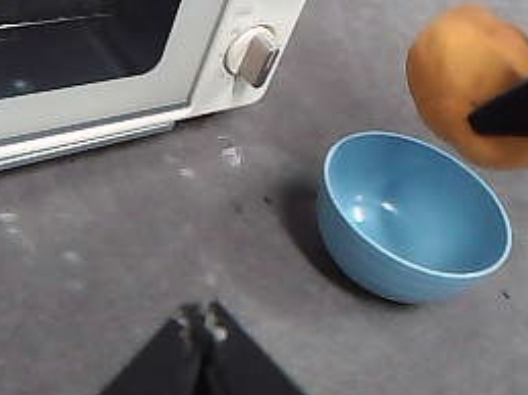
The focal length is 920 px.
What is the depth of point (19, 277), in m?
0.500
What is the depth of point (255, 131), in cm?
65.5
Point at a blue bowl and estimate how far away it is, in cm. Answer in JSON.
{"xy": [414, 227], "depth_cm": 60.0}
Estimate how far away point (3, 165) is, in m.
0.535
